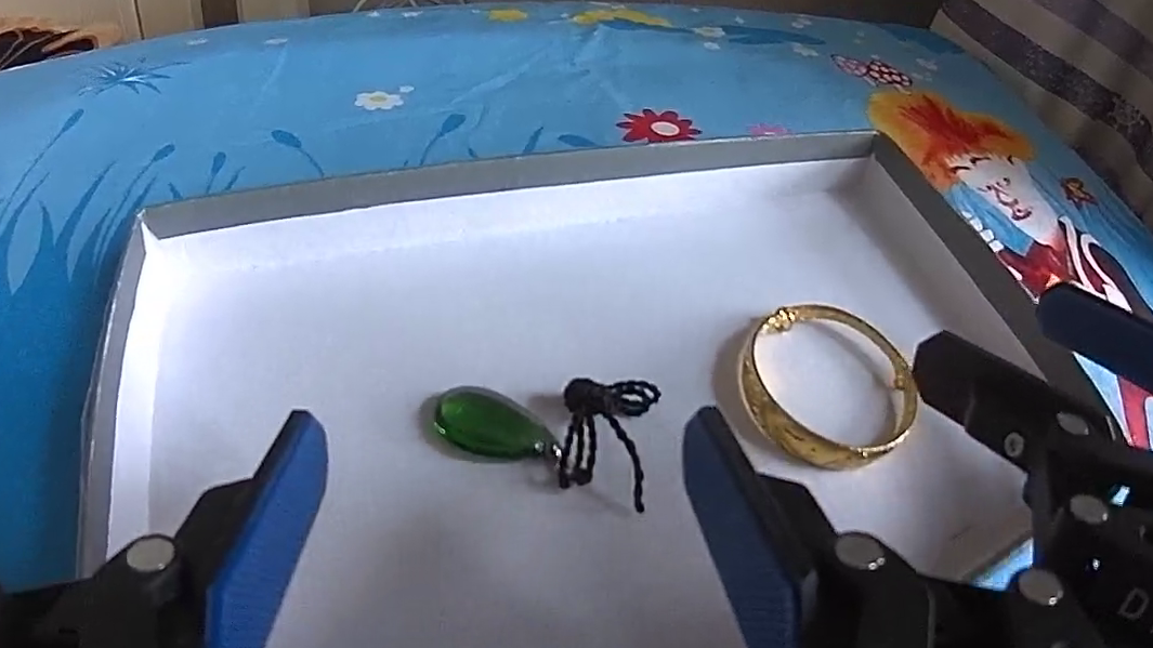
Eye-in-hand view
Input: Given the green pendant and the shallow grey-walled white tray, return the one farther from the camera.
Output: green pendant
Input: Could you work out the distance between the shallow grey-walled white tray seen at column 474, row 624 and the green pendant seen at column 474, row 420 (inches)? Number only.
Output: 2.2
Input: Can you estimate how wide the green pendant actually is (inches)? Number only.
Output: 0.7
Input: Could you tell me how long the green pendant is in the real world (inches)? Number only.
Output: 1.3
